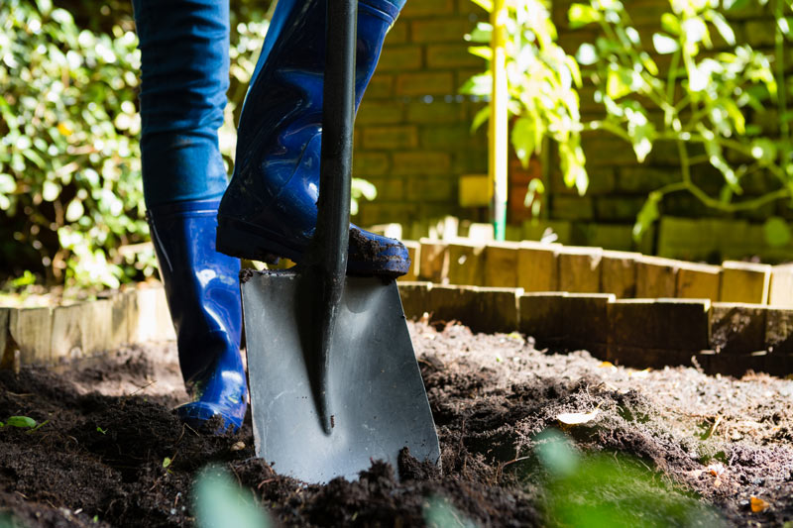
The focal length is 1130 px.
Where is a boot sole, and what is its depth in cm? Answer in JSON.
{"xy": [271, 249], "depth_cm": 147.7}
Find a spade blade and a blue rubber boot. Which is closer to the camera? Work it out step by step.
Spade blade: at (353, 381), depth: about 140.3 cm
Blue rubber boot: at (202, 311), depth: about 160.6 cm
Comparison: 140.3 < 160.6
Closer: spade blade
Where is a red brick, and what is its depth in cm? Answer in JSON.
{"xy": [439, 30], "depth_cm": 363.2}
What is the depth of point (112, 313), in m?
2.083
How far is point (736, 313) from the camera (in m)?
1.805
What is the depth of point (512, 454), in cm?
139.1
